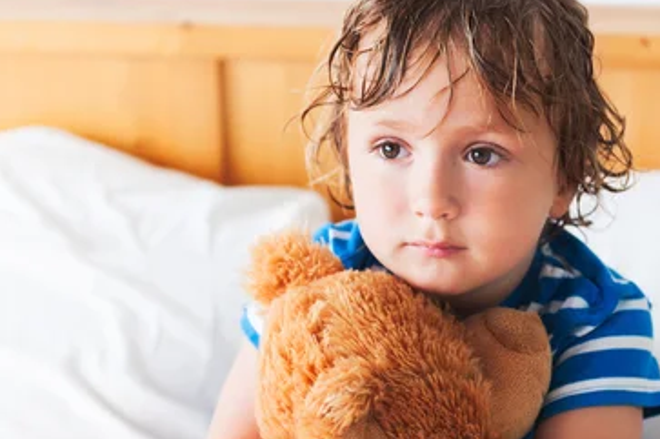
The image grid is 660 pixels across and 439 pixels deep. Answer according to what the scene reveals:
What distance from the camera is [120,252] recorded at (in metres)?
1.34

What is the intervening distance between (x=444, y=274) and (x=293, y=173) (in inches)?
28.2

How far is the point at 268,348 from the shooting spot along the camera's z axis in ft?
2.57

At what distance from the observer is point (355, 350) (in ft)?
2.45

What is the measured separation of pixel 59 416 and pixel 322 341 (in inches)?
21.0

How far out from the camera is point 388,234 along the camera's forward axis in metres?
0.84

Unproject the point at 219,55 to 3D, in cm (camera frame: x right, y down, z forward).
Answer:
(-15, -22, 150)

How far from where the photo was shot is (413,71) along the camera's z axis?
82 centimetres

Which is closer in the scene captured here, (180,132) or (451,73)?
(451,73)

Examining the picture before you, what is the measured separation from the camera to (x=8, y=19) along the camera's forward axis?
1.53 m

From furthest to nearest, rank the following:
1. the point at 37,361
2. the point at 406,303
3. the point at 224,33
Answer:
the point at 224,33
the point at 37,361
the point at 406,303

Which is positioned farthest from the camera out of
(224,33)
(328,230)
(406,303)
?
(224,33)

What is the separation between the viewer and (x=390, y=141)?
2.75ft

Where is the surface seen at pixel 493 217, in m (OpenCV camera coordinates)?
(0.12, 0.00, 0.82)

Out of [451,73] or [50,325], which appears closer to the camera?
[451,73]

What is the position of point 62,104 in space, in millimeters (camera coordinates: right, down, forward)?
(-358, -153, 1540)

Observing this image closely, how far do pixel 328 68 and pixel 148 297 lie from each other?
480 mm

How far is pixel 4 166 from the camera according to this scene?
141 cm

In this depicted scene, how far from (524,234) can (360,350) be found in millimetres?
178

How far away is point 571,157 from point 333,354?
28 cm

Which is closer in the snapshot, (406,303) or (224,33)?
(406,303)

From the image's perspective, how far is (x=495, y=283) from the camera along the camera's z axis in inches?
35.7

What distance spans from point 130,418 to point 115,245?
238 mm
